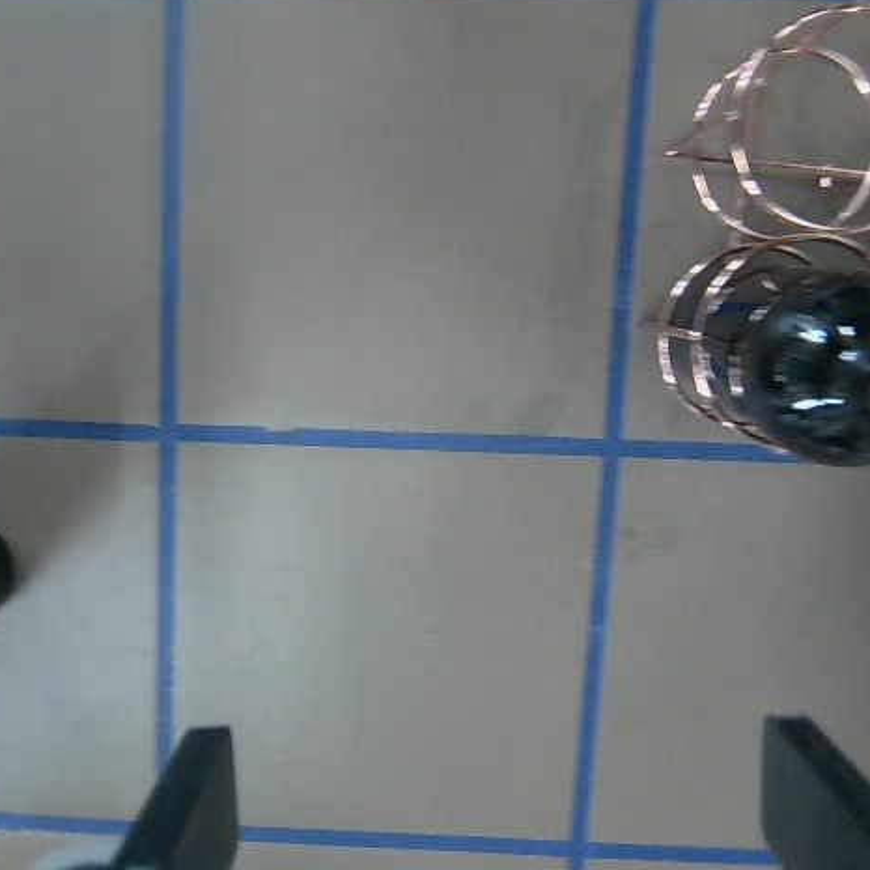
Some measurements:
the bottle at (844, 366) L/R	right
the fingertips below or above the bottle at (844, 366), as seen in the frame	below
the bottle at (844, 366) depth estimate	11 in
